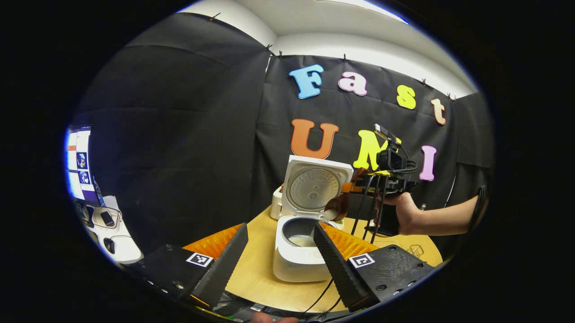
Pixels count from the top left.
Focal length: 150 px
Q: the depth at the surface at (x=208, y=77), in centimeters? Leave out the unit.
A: 54.6
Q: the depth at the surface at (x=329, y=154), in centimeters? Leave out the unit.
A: 89.1
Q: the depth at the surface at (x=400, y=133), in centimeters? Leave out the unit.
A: 74.0
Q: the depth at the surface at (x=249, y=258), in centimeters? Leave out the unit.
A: 35.8
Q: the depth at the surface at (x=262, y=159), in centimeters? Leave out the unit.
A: 98.0
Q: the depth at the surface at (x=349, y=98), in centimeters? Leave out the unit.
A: 82.0
